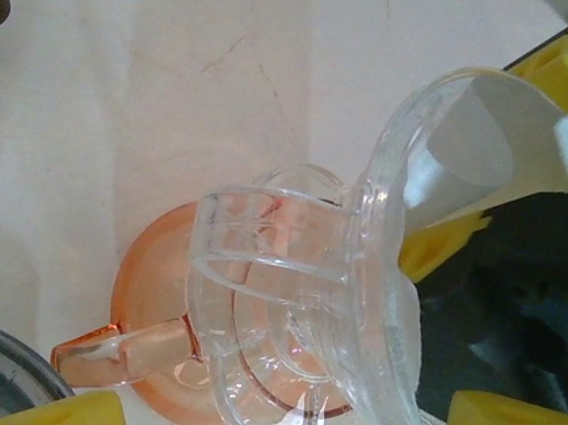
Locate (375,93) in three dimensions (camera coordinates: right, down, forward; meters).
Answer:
(0.061, -0.079, 0.347)

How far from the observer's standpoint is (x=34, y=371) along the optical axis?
5.12 inches

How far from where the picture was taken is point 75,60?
0.774ft

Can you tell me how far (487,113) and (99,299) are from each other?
0.560 ft

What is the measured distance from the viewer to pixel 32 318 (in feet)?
0.670

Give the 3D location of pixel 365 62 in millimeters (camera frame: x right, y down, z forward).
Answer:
(54, -100, 347)

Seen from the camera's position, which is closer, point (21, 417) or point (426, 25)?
point (21, 417)

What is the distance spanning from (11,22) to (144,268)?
0.121 metres

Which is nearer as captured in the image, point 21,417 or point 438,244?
point 21,417

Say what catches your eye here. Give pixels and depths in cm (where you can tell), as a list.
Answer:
- orange cup (154, 293): 23.1 cm
- white coffee filter (488, 134): 13.4 cm
- clear dripper (291, 304)

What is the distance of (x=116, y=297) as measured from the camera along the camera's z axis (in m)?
0.224

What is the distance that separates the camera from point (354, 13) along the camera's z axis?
351mm

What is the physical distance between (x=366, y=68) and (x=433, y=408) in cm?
26.6

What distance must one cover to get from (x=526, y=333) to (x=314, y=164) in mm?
214

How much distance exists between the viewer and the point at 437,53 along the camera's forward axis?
1.299 ft

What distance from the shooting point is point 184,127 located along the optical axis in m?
0.261

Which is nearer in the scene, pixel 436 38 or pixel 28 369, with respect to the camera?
pixel 28 369

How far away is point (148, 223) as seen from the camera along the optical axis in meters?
0.240
